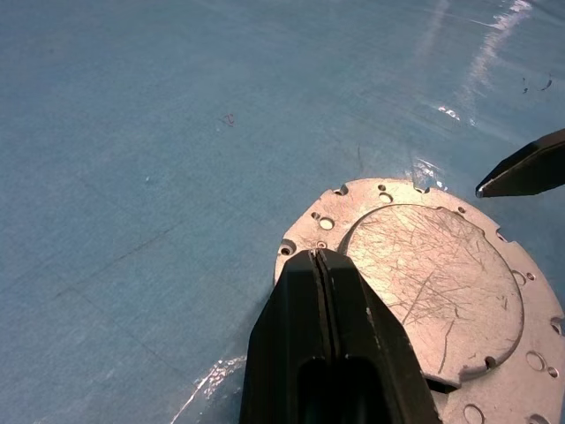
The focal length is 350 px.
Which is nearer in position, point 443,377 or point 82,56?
point 443,377

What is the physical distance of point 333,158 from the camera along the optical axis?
0.658 ft

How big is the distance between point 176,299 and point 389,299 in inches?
3.22

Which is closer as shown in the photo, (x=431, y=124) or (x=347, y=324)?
(x=347, y=324)

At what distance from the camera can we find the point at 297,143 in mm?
203

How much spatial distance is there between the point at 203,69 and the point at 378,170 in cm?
13.6

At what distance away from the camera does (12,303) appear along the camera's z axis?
125 mm

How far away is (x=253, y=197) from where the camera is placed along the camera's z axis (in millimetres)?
173

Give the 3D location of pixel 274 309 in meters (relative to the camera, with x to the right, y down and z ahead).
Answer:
(-0.002, 0.021, 0.076)

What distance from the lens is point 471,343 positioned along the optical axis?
0.092m

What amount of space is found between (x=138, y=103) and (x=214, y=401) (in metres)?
0.167

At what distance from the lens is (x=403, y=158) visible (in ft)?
0.693

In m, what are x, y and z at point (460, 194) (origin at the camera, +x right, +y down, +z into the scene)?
(0.103, -0.012, 0.199)

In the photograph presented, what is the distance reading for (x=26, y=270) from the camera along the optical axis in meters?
0.132

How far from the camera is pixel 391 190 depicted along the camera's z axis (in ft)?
0.426

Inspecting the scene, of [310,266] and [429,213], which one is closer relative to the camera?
[310,266]

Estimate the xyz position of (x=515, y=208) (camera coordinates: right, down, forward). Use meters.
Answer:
(0.135, -0.003, 0.199)

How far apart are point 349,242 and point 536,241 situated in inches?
5.52

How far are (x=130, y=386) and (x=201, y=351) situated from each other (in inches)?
1.00

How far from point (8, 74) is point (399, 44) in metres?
0.294

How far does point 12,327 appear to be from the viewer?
0.120m

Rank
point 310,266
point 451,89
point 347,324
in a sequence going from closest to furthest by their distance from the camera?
point 347,324 < point 310,266 < point 451,89

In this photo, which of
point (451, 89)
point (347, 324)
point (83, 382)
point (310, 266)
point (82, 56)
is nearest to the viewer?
point (347, 324)
